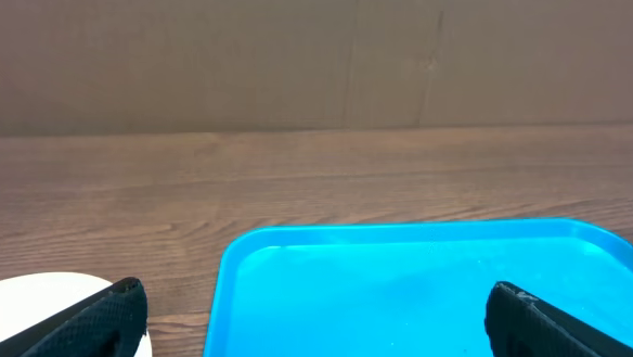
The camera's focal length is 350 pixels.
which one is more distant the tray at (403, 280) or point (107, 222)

Point (107, 222).

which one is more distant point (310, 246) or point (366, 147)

Point (366, 147).

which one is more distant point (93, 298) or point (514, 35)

Point (514, 35).

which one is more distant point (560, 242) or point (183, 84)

Point (183, 84).

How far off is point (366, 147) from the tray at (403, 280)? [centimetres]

29.0 cm.

